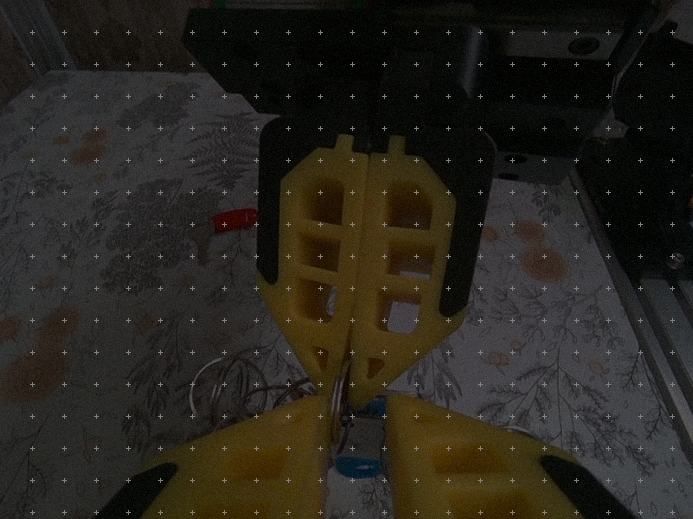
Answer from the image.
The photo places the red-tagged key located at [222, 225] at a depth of 38.7 cm.
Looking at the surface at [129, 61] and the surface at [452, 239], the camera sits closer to the surface at [452, 239].
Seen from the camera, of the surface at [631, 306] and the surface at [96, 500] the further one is the surface at [631, 306].
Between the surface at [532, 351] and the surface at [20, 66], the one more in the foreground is the surface at [532, 351].
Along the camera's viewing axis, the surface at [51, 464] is 25.6 cm out.
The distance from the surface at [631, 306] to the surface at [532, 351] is 9.8 cm.
